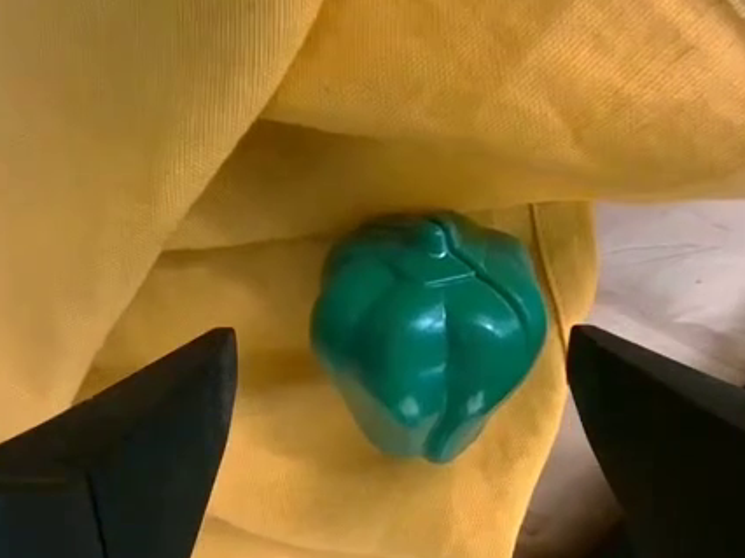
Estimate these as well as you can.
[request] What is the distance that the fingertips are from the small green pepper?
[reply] roughly 0.005 metres
